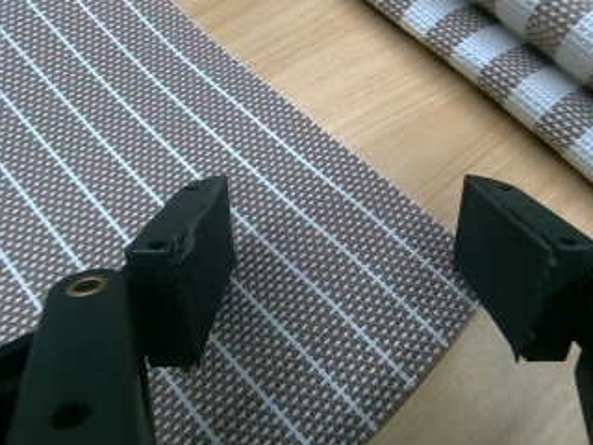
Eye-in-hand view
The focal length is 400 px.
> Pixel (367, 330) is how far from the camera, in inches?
~3.9 inches.
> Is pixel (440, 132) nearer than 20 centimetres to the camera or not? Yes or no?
Yes.
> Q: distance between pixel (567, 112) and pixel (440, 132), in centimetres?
~3.5 centimetres.
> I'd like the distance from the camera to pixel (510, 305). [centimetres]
~7.4 centimetres.
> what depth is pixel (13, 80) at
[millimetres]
~134 millimetres.
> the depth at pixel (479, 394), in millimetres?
~91 millimetres.
